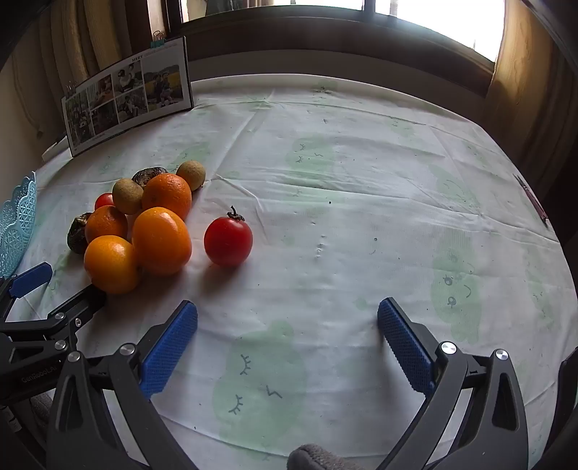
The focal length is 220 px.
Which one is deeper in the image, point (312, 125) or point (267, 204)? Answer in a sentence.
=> Comparing how far point (267, 204) and point (312, 125) are from the camera, the farther is point (312, 125).
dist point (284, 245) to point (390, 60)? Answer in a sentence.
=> The Euclidean distance from point (284, 245) to point (390, 60) measures 27.1 inches.
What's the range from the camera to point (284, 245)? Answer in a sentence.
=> Point (284, 245) sits 5.5 inches from the camera.
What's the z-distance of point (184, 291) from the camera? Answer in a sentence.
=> From the look of it, point (184, 291) is 4.8 inches from the camera.
